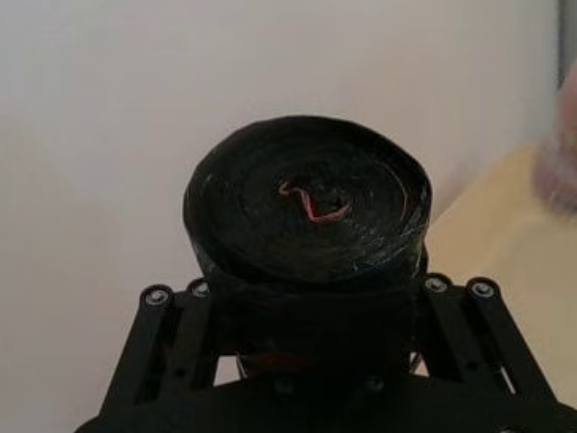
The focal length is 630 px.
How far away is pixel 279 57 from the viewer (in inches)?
13.02

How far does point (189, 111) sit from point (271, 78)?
0.061 meters

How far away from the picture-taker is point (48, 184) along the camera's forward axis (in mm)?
241

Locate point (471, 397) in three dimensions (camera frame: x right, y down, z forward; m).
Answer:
(0.032, 0.032, 0.113)

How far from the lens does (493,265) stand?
53.3 cm

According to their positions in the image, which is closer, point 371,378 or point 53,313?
point 371,378

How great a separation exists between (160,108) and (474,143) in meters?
0.382

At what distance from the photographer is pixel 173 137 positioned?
28.4 centimetres

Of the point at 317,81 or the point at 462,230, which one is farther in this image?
the point at 462,230

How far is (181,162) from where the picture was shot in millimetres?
291

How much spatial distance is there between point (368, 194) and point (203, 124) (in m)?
0.181

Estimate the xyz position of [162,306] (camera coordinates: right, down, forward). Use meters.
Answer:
(-0.029, 0.021, 0.149)

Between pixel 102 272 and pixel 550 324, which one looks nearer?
pixel 102 272

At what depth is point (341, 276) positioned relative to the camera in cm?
11.4

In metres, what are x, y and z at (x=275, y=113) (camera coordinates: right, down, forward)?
(-0.007, -0.056, 0.338)

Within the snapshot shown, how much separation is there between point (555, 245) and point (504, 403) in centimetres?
47.8

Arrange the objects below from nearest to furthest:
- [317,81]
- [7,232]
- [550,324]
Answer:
[7,232] → [317,81] → [550,324]

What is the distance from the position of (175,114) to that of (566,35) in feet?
2.180

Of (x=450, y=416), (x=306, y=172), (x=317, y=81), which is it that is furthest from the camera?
(x=317, y=81)

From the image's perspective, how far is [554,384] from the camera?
429 millimetres

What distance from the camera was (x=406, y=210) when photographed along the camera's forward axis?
126mm

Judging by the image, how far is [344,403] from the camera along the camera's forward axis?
11.3 cm

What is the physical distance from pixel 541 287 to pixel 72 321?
38.0 centimetres
